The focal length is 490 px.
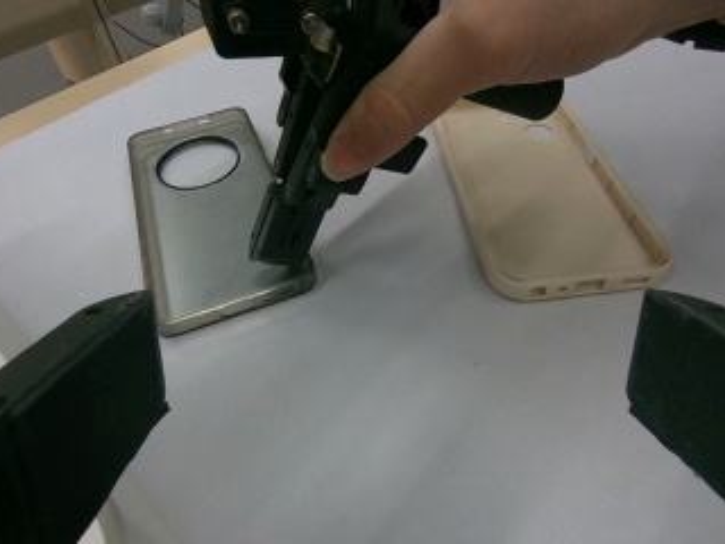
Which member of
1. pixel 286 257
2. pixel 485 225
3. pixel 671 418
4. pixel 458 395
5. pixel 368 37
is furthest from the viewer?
pixel 485 225

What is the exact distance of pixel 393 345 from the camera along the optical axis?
21.4 cm

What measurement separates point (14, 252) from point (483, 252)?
0.255 metres

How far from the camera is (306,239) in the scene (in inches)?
8.93

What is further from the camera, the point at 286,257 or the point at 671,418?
the point at 286,257

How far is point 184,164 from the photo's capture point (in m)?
0.319

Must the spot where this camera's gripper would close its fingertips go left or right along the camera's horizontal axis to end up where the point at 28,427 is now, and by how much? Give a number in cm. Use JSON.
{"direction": "left", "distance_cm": 4.8}

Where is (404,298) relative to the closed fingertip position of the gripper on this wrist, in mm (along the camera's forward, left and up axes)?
(118, -12, -5)

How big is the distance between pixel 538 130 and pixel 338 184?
177 millimetres

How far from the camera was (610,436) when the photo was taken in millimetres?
181

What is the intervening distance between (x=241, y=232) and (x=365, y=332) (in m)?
0.097

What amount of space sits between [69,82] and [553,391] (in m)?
2.291

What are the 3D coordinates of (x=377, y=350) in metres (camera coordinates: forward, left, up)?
(0.213, -0.006, -0.034)

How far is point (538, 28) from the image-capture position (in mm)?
152

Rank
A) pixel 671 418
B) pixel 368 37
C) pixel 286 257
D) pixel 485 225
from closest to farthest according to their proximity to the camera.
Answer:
pixel 671 418
pixel 368 37
pixel 286 257
pixel 485 225

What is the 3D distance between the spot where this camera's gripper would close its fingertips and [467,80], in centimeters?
8.5

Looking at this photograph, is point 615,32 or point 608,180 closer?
point 615,32

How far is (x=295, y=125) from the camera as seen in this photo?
0.689ft

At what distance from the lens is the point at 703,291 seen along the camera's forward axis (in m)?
0.223

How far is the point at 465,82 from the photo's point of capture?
6.19 inches

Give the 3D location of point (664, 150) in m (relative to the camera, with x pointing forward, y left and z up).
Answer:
(0.293, -0.180, 0.072)

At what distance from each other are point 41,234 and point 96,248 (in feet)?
0.133

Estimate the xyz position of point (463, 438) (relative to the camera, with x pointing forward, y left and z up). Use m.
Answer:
(0.184, -0.038, -0.062)

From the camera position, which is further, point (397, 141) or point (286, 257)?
point (286, 257)

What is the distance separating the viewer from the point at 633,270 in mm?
228

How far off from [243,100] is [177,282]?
7.20 inches

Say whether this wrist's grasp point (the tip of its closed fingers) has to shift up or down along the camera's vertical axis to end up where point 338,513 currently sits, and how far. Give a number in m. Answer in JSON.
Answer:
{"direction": "down", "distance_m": 0.075}
